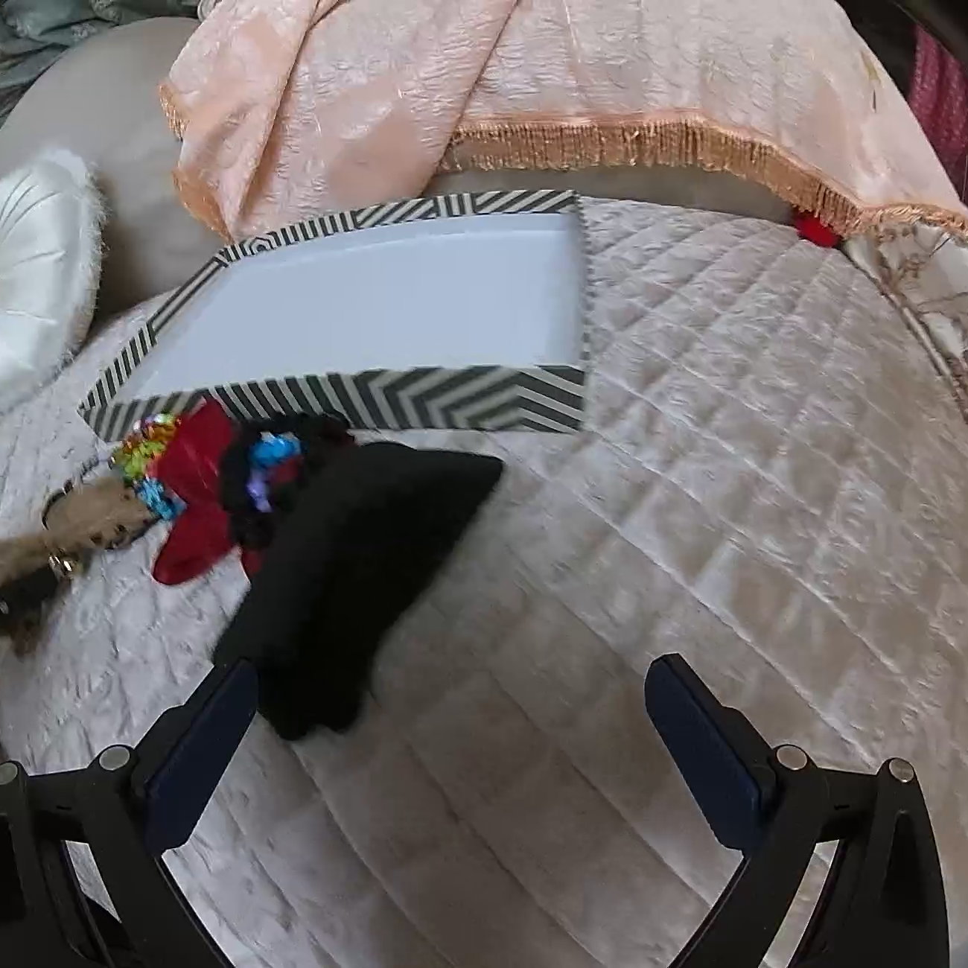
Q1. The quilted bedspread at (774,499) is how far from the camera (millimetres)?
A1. 149 mm.

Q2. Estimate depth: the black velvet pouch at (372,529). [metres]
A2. I'd estimate 0.136 m.

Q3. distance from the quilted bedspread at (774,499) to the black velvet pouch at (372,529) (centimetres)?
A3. They're about 15.4 cm apart.

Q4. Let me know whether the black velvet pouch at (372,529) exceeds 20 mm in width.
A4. yes

